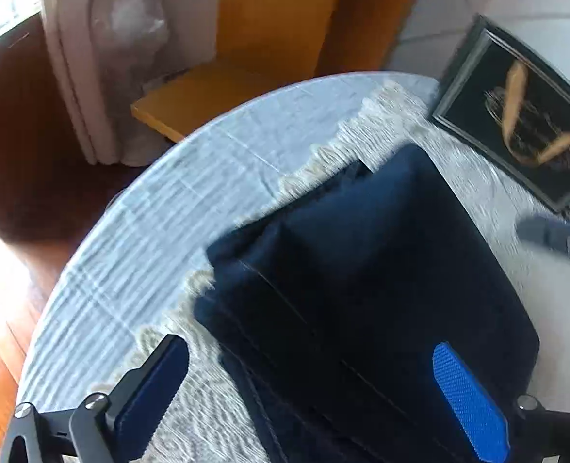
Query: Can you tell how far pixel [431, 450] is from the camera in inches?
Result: Around 5.7 inches
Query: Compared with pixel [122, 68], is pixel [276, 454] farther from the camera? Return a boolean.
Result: False
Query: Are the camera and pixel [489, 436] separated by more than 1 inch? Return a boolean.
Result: True
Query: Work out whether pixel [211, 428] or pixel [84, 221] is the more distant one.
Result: Pixel [84, 221]
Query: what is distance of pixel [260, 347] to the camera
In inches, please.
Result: Around 6.7 inches
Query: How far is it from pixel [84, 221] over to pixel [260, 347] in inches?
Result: Around 45.3 inches
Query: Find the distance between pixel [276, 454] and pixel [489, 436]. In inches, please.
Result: Around 5.5 inches
